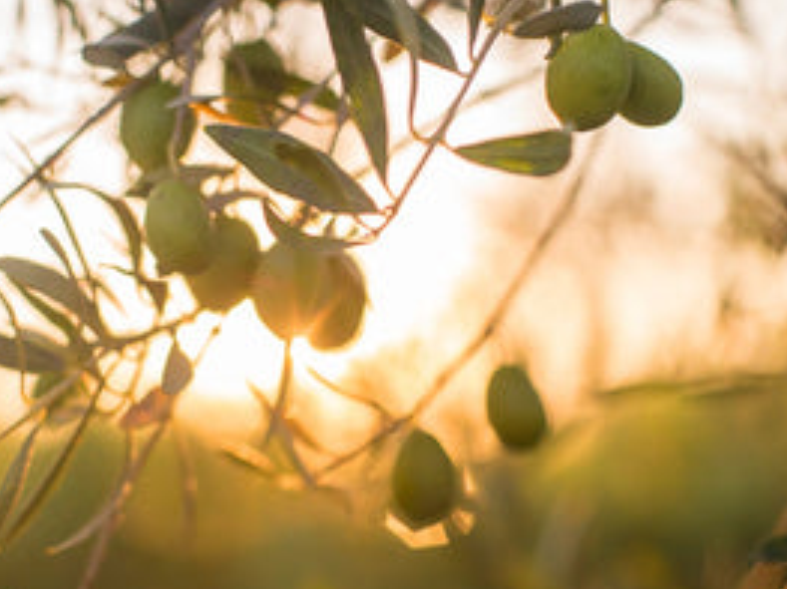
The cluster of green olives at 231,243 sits 0.313 m from the camera.
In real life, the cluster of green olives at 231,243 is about 0.064 m long.
